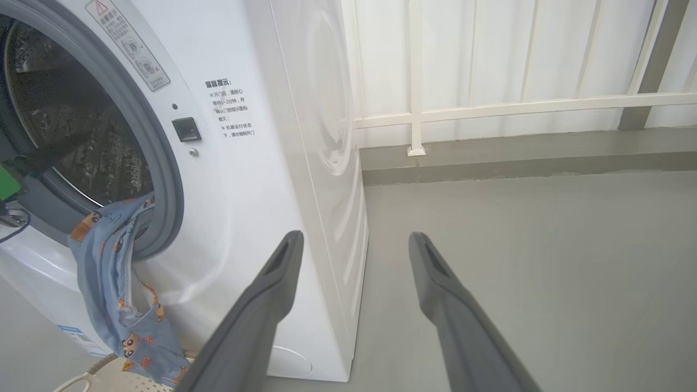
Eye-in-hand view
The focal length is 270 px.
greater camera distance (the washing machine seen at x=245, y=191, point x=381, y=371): Point x=381, y=371
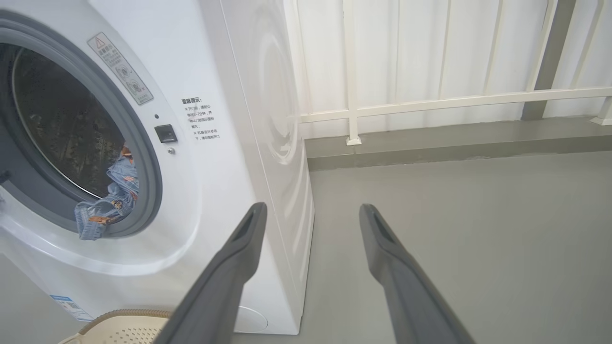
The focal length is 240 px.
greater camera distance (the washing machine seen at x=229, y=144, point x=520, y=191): Point x=520, y=191
